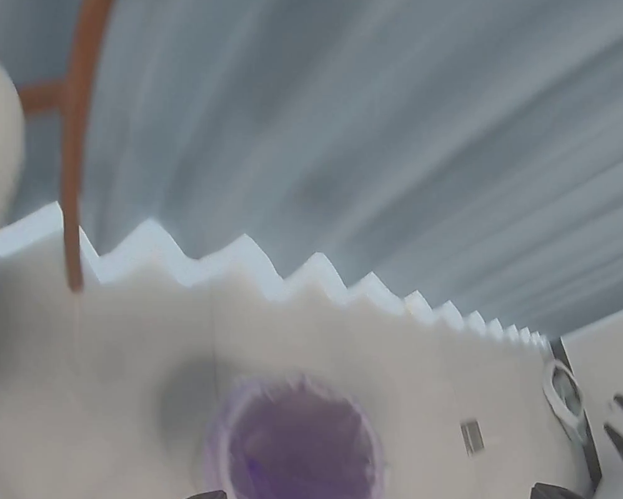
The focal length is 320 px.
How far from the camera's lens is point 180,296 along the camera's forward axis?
0.63m

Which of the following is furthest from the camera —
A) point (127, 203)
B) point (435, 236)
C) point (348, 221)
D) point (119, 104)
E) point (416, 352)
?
point (416, 352)

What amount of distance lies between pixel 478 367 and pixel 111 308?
114.9 cm

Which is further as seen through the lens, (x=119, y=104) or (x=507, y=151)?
(x=507, y=151)

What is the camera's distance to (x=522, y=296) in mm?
1034

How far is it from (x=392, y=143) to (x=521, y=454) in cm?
120.8

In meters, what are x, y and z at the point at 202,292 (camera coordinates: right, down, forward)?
(-0.224, 0.082, 0.663)

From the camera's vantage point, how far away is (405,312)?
0.99 metres

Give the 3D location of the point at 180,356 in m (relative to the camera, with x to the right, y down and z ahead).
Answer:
(-0.244, 0.182, 0.561)

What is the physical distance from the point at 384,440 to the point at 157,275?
62.5 centimetres

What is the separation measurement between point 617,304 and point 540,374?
0.55 metres

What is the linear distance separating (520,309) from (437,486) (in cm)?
82.7

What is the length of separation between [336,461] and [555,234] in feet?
2.61

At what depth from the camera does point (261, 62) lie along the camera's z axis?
40.5 cm

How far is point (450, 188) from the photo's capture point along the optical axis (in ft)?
2.03

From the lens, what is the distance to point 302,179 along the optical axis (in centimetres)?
60.1

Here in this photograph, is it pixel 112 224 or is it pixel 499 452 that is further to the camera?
pixel 499 452

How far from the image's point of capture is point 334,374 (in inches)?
28.21

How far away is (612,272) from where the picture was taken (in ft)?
2.85

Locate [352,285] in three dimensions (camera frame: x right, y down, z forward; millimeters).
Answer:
(109, 94, 862)

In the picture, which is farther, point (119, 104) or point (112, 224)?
point (112, 224)

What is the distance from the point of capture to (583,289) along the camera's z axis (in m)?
0.98

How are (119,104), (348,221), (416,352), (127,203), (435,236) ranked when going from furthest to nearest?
1. (416,352)
2. (435,236)
3. (348,221)
4. (127,203)
5. (119,104)
